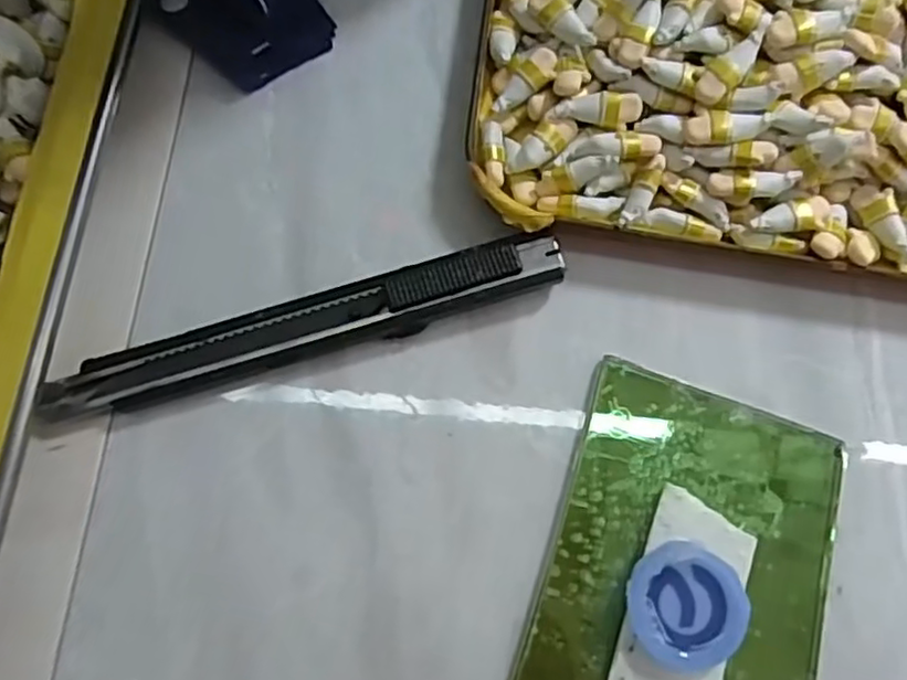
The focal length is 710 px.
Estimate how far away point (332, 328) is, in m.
0.177
